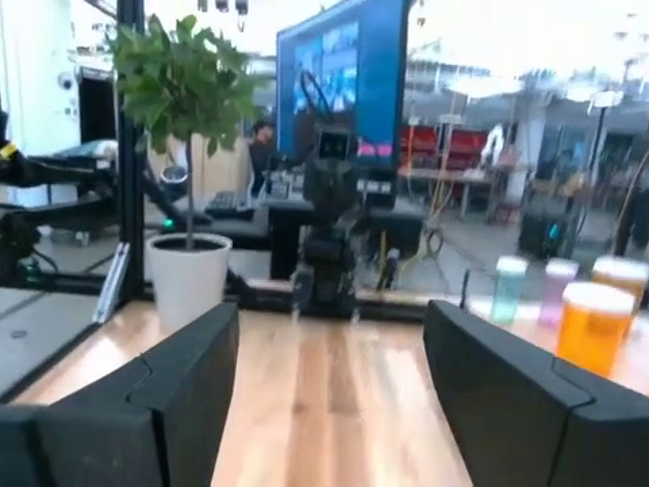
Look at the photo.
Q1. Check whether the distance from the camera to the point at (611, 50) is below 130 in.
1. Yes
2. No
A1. 2

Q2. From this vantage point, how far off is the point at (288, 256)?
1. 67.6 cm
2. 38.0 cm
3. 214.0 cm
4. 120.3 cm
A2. 4

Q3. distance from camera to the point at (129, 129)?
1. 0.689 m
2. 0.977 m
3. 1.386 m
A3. 1

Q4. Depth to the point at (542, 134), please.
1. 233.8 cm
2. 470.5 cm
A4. 2

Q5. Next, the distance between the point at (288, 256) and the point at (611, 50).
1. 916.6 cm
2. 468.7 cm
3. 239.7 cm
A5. 2

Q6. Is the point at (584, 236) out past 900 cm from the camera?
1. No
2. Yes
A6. 1

